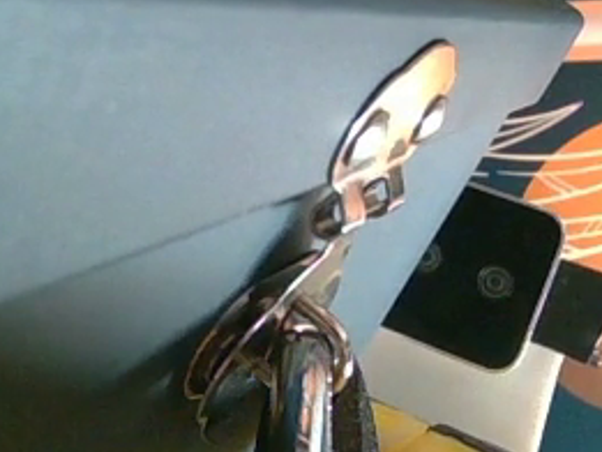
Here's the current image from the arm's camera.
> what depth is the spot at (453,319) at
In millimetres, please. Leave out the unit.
232
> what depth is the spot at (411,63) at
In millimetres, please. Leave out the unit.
107
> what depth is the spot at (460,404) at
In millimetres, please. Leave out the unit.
231
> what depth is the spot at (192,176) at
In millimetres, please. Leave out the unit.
78
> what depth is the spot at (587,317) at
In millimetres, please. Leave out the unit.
225
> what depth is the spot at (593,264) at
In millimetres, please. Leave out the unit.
672
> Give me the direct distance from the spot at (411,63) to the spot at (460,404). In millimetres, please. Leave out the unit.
142
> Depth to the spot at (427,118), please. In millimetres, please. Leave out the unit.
122
